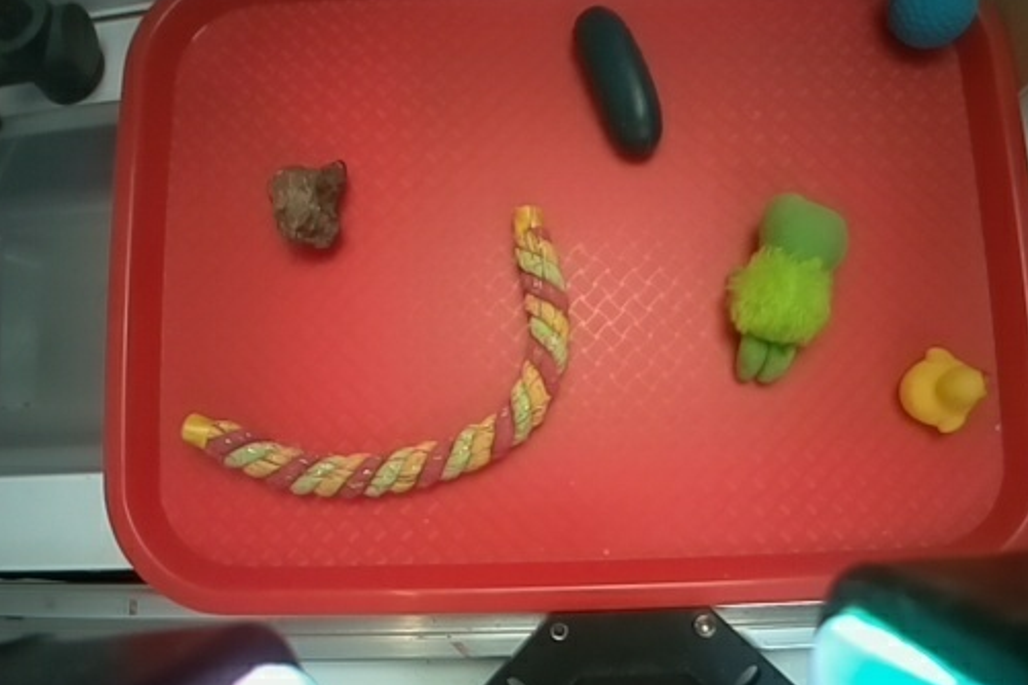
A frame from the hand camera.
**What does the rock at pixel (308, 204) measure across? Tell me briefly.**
The rock at pixel (308, 204) has a width of 2.8 cm.

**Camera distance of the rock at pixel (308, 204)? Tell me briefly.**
The depth of the rock at pixel (308, 204) is 27.7 cm.

